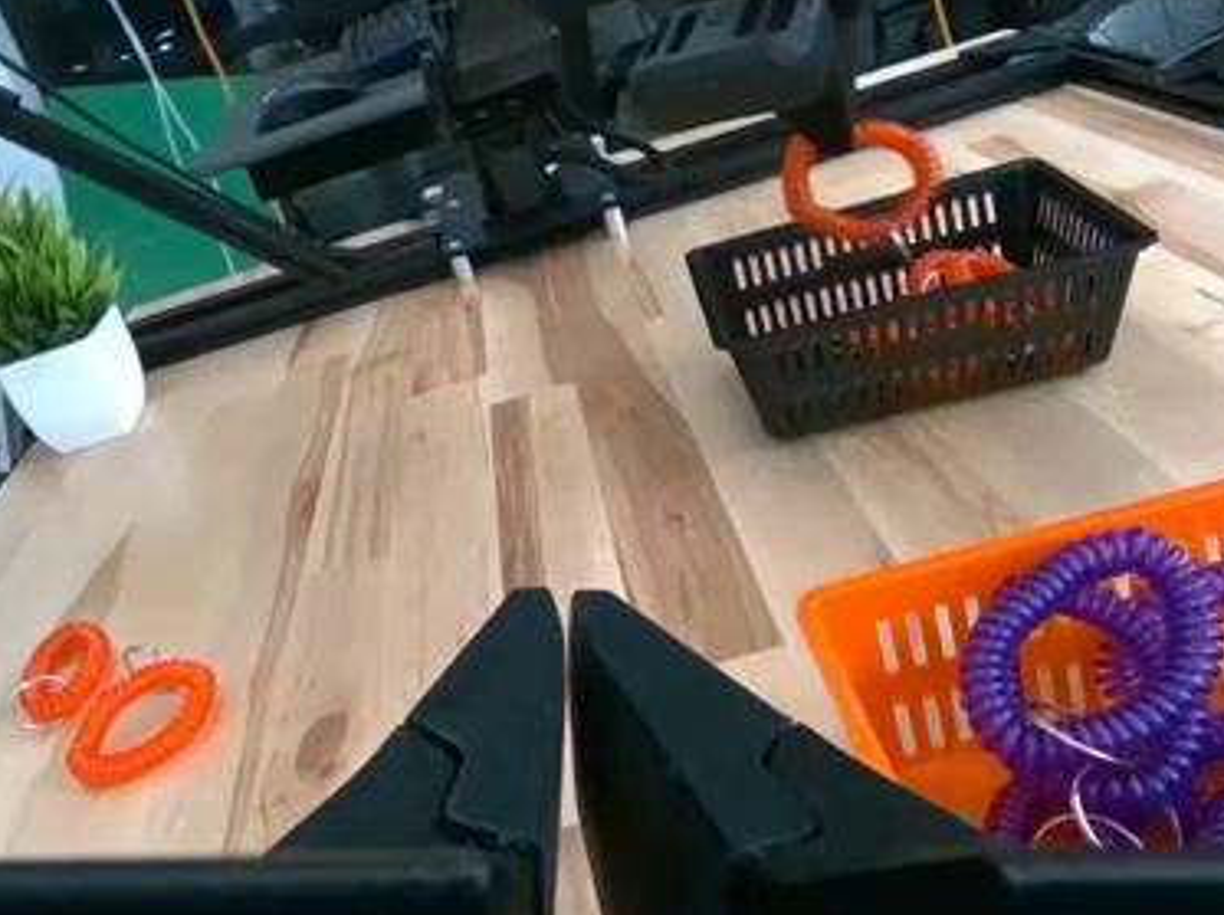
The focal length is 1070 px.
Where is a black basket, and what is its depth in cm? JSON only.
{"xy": [854, 349], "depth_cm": 40.1}
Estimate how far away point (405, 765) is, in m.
0.07
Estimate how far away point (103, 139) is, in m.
0.73
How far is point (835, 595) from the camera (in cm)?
25.4
